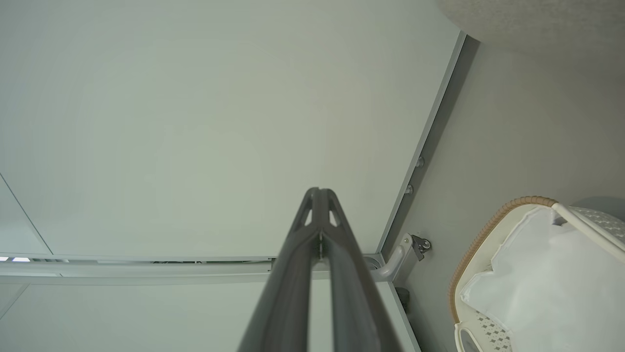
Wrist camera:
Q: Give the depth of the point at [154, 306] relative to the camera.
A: 658 mm
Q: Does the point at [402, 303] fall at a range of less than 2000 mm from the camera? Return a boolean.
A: true
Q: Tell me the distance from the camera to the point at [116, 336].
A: 581 mm
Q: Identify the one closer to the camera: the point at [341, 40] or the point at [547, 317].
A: the point at [547, 317]
